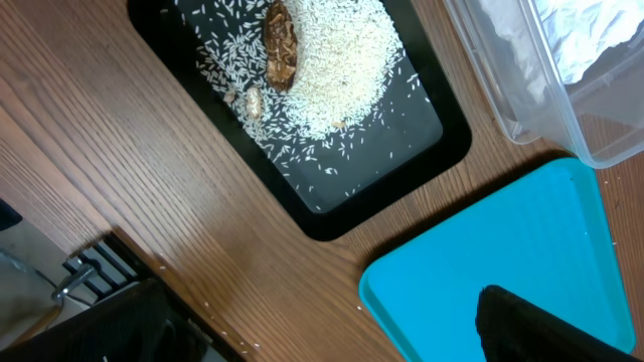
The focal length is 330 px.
the large teal tray near x=526, y=242 horizontal offset from tool tip ... Right 257 mm
hand lateral shift for the black tray near x=406, y=154 ... Right 87 mm
axial distance tip to the black tray near x=406, y=154 ... 250 mm
viewer distance to the large teal tray near x=526, y=242 ... 409 mm
